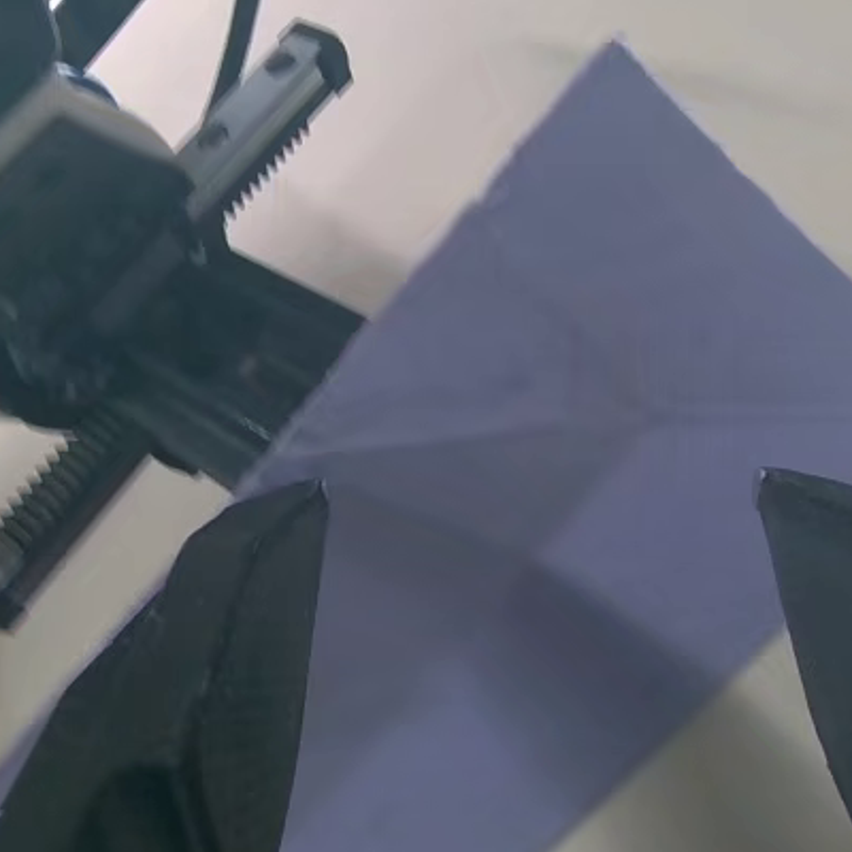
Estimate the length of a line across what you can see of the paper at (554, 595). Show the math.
Real size ≈ 6.9 cm
Edge pixels: (334, 375), (682, 723)
Size in pixels = √((682 - 334)² + (723 - 375)²) = 492 px
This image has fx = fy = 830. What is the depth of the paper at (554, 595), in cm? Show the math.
Depth = focal length · real size / size in pixels = 830 · 6.9 / 492 = 11.6 cm
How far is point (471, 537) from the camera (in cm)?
11.3
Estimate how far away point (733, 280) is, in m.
0.115
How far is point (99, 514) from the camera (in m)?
0.141
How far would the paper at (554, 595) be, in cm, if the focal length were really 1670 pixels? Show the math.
Depth = focal length · real size / size in pixels = 1670 · 6.9 / 492 = 23.4 cm
